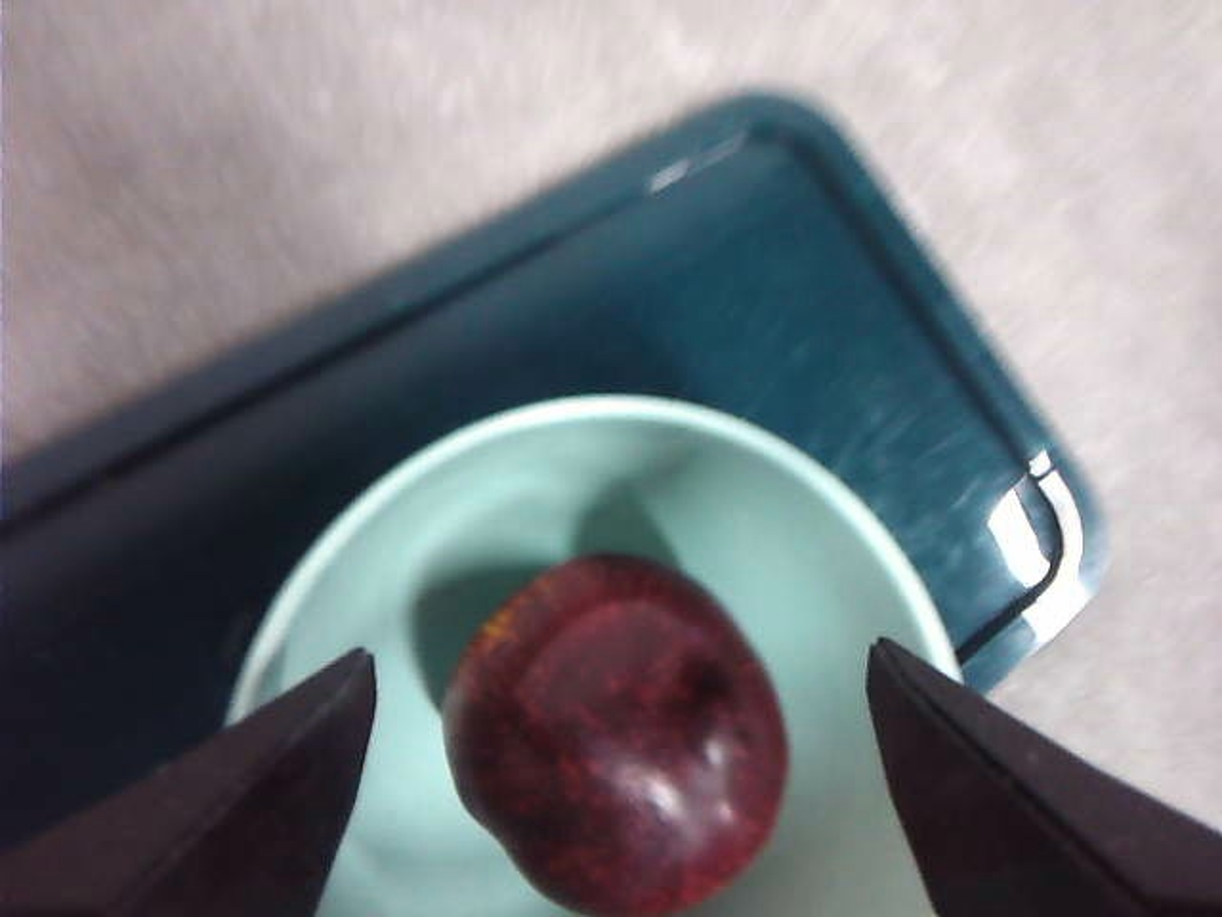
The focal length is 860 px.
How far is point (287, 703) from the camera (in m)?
0.10
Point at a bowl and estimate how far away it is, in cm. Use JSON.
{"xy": [680, 486], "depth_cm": 19.3}
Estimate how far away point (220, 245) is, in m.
0.20
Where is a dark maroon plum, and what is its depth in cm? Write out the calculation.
Pixel: (617, 753)
Opposite edges: (504, 604), (737, 872)
Apparent span = √((737 − 504)² + (872 − 604)²) = 355 px
Actual span ≈ 6.1 cm
Depth = focal length × actual span / apparent span = 860 × 6.1 / 355 = 14.8 cm
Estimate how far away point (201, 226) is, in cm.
19.5
